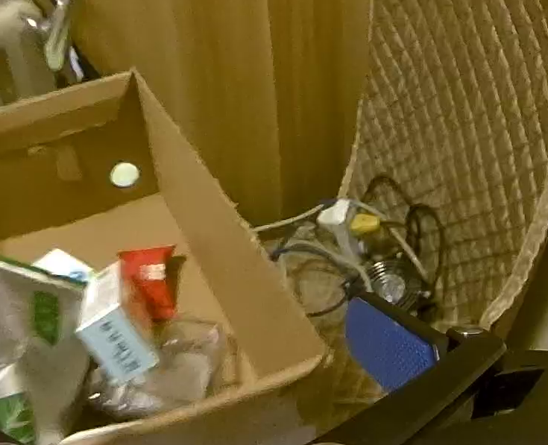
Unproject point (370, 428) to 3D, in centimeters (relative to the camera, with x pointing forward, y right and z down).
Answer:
(6.9, 1.3, 2.7)

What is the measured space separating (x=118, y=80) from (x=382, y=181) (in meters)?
0.55

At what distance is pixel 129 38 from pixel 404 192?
1.543ft

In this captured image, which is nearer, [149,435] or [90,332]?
[149,435]

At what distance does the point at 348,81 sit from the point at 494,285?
461 mm

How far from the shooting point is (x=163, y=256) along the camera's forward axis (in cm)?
42.1

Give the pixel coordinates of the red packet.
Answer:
[147,281]

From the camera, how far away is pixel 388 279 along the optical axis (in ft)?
2.61

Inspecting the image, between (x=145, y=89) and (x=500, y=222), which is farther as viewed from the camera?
(x=500, y=222)

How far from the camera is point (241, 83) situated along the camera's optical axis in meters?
0.87

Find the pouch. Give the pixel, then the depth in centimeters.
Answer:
(32, 318), 31.7 centimeters

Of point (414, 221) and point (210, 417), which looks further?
point (414, 221)

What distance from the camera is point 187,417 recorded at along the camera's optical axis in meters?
0.19

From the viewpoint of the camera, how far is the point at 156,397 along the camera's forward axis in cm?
29.9

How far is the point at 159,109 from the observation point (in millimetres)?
391

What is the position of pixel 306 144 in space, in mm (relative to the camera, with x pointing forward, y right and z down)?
(1005, 60, -139)

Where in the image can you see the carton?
(114, 333)

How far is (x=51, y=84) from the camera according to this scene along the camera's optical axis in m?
0.59

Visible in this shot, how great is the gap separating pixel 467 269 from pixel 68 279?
1.802ft

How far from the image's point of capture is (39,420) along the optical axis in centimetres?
25.4
